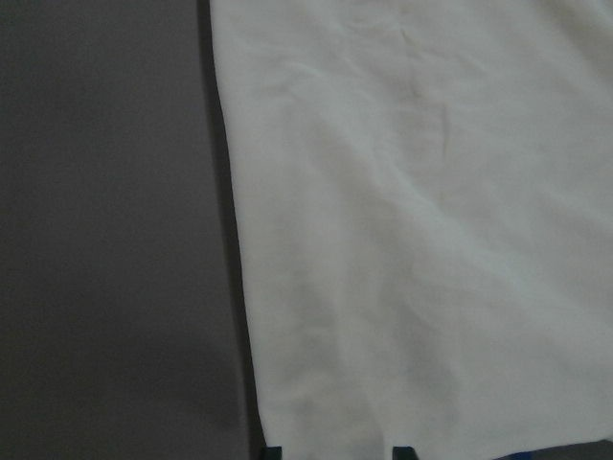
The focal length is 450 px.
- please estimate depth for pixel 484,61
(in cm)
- About 20 cm.
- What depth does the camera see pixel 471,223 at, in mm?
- The camera is 193 mm from pixel 471,223.
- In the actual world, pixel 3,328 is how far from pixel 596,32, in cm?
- Approximately 29 cm.
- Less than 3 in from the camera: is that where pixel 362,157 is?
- No.
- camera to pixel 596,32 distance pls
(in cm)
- About 22 cm.
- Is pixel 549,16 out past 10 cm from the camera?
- Yes.
